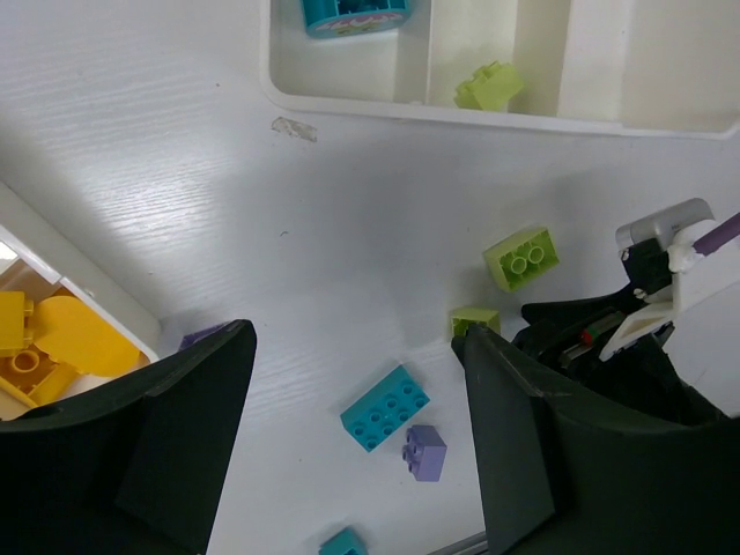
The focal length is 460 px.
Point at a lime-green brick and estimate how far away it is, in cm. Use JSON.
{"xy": [488, 87], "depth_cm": 29.1}
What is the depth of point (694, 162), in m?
0.385
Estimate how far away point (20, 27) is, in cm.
25.3
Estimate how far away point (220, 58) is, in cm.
28.0
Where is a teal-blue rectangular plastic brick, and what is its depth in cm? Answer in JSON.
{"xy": [384, 407], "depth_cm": 34.5}
